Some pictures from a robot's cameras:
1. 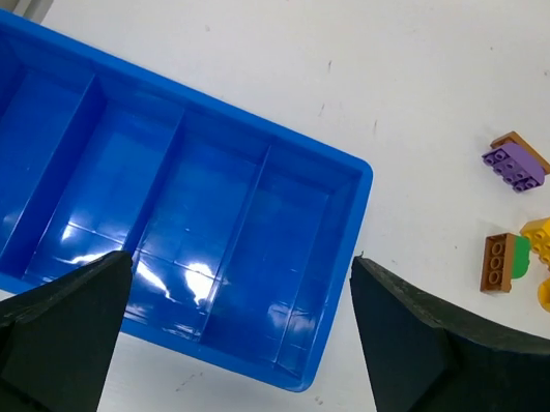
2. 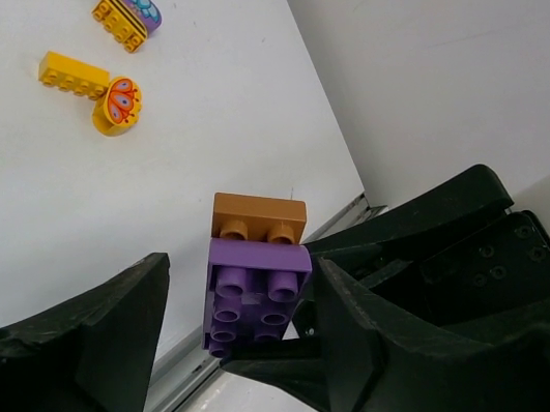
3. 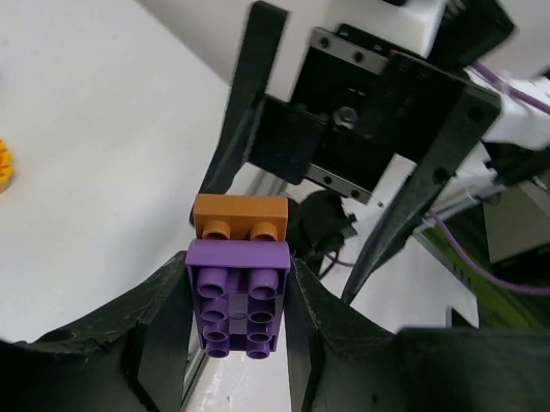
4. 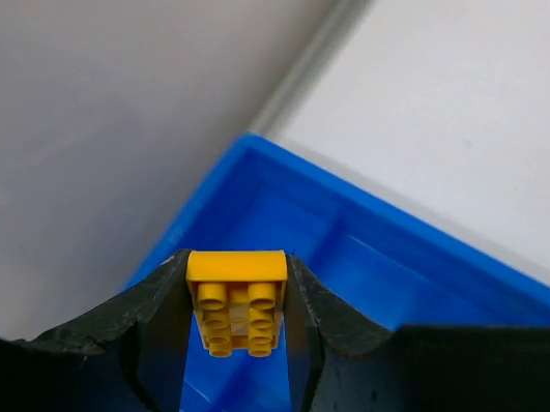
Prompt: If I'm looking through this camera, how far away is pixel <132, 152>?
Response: approximately 32.6 centimeters

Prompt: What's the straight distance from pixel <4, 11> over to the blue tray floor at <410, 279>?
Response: approximately 31.7 centimeters

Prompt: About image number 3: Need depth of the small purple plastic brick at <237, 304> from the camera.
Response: approximately 13.7 centimeters

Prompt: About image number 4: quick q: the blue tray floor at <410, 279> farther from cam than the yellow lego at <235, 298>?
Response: yes

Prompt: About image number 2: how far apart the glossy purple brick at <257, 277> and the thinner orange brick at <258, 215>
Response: approximately 2.1 centimeters

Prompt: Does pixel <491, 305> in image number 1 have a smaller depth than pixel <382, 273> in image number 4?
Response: no

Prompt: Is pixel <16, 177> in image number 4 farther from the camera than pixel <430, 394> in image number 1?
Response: yes

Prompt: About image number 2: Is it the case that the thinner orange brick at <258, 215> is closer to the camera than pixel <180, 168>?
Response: yes

